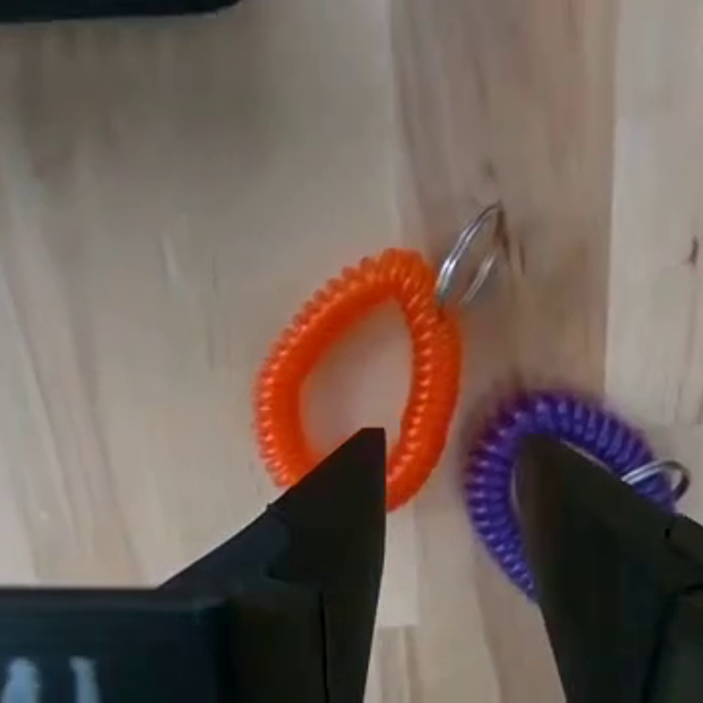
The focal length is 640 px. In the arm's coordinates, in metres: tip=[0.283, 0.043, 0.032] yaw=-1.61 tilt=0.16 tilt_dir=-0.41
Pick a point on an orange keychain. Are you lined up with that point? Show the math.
Orange keychain: at (357, 373)
Going straight down, the gripper lands at: (448, 421)
Gap right in the image ≈ -0.018 m
Gap up in the image ≈ 0.008 m
Image right, in the arm's axes = (cos(yaw), sin(yaw)) = (cos(-1.61), sin(-1.61)) = (-0.039, -0.999)
Image up, in the arm's axes = (-sin(yaw), cos(yaw)) = (0.999, -0.039)
Move = gap right × image right + gap up × image up = -0.018 × (-0.039, -0.999) + 0.008 × (0.999, -0.039) = (0.009, 0.018) m
New position = tip + move = (0.283, 0.043) + (0.009, 0.018) = (0.292, 0.061) m
Distance to move = √(0.009² + 0.018²) = 0.02012 m
Lined up (within 0.02 m)? 0.02012 ≥ 0.02, so no
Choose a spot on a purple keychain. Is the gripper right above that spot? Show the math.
Purple keychain: at (496, 482)
Going straight down, the gripper lands at: (448, 421)
Gap right in the image ≈ 0.012 m
Gap up in the image ≈ -0.017 m
Image right, in the arm's axes = (cos(yaw), sin(yaw)) = (cos(-1.61), sin(-1.61)) = (-0.039, -0.999)
Image up, in the arm's axes = (-sin(yaw), cos(yaw)) = (0.999, -0.039)
Move = gap right × image right + gap up × image up = 0.012 × (-0.039, -0.999) + (-0.017) × (0.999, -0.039) = (-0.017, -0.011) m
New position = tip + move = (0.283, 0.043) + (-0.017, -0.011) = (0.266, 0.032) m
Distance to move = √((-0.017)² + (-0.011)²) = 0.02025 m
Lined up (within 0.02 m)? 0.02025 ≥ 0.02, so no
